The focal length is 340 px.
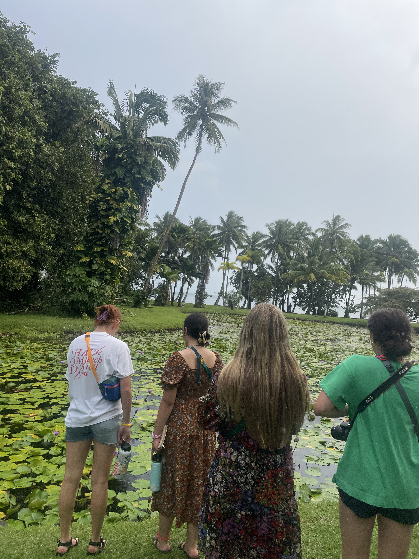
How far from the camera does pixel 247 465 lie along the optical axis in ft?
5.51

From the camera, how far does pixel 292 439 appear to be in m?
3.77

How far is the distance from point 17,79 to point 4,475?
46.9 feet

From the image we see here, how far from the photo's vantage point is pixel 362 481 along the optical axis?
1624mm

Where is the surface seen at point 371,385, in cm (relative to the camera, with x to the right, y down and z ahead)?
(80, 53, 169)

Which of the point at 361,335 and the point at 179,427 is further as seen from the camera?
the point at 361,335

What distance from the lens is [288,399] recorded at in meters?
1.66

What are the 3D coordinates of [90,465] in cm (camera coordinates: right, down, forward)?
(-121, 190, 347)

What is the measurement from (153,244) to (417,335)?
868 inches

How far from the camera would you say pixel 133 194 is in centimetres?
1577

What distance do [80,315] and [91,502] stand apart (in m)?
13.8

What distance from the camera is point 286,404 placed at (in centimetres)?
166

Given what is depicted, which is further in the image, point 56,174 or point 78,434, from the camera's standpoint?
point 56,174

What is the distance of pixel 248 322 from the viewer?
1758mm

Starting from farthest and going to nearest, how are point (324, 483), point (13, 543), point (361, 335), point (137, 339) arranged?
point (361, 335) > point (137, 339) > point (324, 483) > point (13, 543)

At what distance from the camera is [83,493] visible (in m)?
3.03

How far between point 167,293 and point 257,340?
3159cm

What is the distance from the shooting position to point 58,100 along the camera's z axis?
15.3 m

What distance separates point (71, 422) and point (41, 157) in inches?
562

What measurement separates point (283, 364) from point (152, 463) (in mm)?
1146

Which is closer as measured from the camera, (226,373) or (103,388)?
(226,373)

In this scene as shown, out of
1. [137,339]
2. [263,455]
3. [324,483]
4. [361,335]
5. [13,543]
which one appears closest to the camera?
[263,455]

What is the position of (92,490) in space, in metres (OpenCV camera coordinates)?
(-0.76, 1.37, 2.21)
